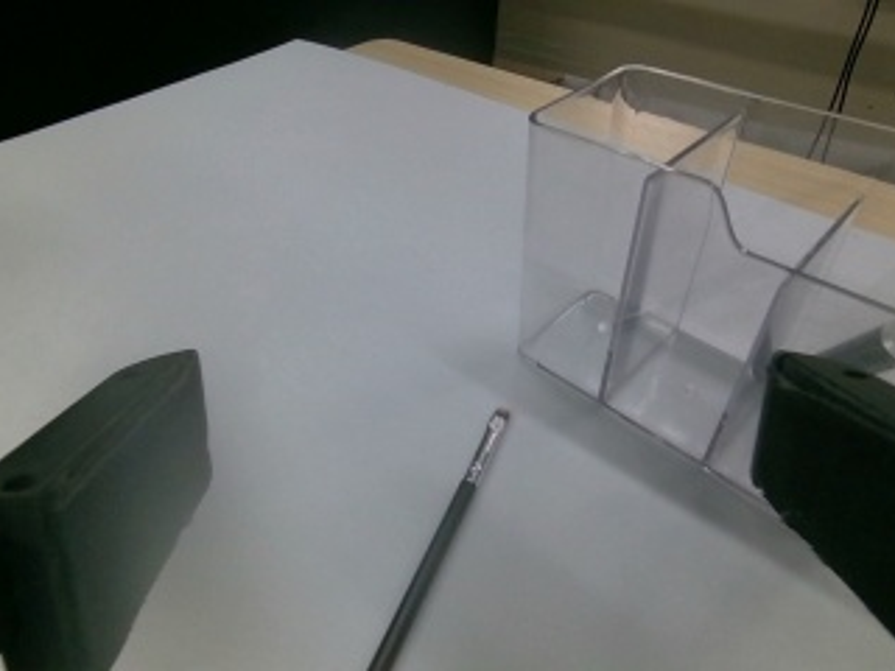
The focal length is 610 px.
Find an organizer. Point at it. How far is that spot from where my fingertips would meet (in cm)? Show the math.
Where the fingertips would meet: at (474, 380), depth ~ 11.2 cm
Organizer: at (756, 225), depth ~ 20.7 cm
Forward = object depth - fingertip depth = 20.7 - 11.2 = 9.5 cm
Right of the fingertips ~ 10.5 cm
Down from the fingertips ~ -4.6 cm
Straight-line distance = sqrt(forward**2 + right**2 + down**2) = sqrt(9.5**2 + 10.5**2 + (-4.6)**2) = 14.9 cm
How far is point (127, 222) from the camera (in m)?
0.340
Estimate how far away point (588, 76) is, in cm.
154.0
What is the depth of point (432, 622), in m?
0.174
